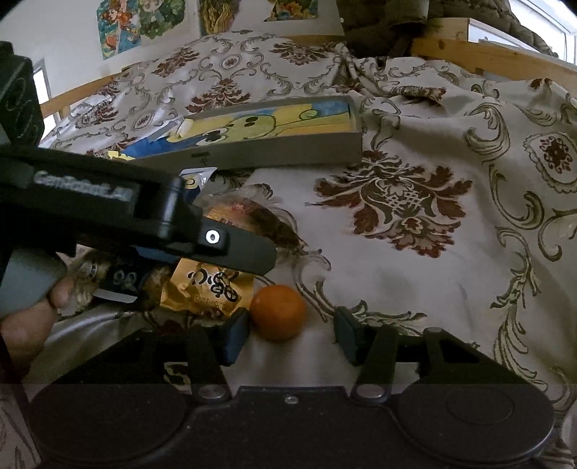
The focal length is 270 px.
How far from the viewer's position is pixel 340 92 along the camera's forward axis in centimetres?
50.2

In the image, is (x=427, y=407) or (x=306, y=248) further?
(x=306, y=248)

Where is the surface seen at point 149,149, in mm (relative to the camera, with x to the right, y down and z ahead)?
(-245, -171, 395)

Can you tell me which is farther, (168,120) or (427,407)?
(168,120)

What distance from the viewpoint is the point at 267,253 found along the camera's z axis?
0.11 metres

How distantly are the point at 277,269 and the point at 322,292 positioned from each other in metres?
0.04

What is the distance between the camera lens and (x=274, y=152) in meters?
0.28

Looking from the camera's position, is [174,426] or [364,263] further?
[364,263]

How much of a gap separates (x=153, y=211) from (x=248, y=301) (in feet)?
0.38

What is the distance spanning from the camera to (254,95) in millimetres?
589

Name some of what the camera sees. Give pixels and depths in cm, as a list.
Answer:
- small round orange fruit [277,312]: 15.1 cm
- shallow grey cartoon-lined box [274,151]: 27.7 cm

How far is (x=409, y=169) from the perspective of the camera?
274mm

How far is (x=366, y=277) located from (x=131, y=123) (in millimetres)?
680

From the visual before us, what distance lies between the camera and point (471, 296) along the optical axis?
0.15m

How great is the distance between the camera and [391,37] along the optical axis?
564 mm

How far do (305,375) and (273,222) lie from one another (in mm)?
117

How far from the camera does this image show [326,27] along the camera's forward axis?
2.937 feet

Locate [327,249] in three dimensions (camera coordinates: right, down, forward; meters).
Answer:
(0.026, 0.000, 0.199)
